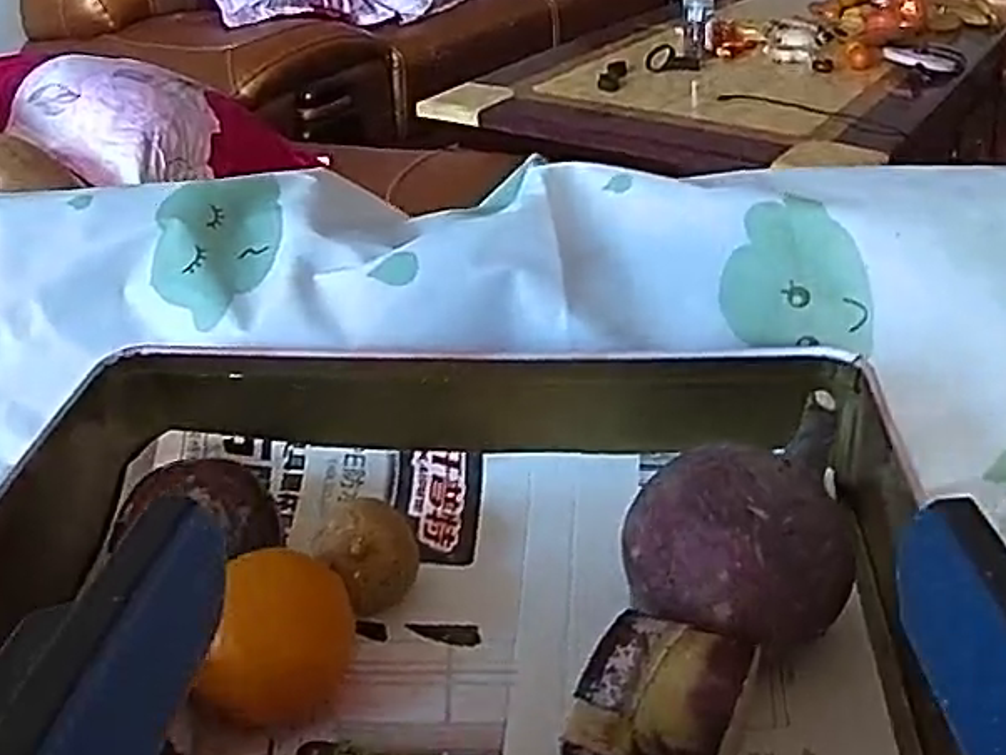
- To protect a centred gripper from the purple fruit at [734, 542], on which side should a bumper pad go, left or right?
A: left
B: right
- B
- If I pad the canvas so the purple fruit at [734, 542] ends up centred, which side needs the extra padding, left or right?
A: right
B: left
- A
